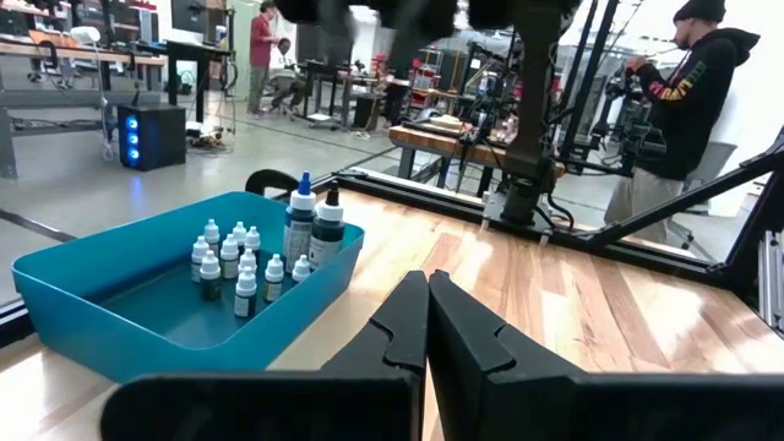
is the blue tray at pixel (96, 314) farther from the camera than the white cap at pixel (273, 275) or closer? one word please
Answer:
Closer.
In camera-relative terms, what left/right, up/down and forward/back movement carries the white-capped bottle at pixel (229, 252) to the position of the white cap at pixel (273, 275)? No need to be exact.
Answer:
Right 54 mm, down 21 mm, back 22 mm.
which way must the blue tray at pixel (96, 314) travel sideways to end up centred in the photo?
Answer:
Right.
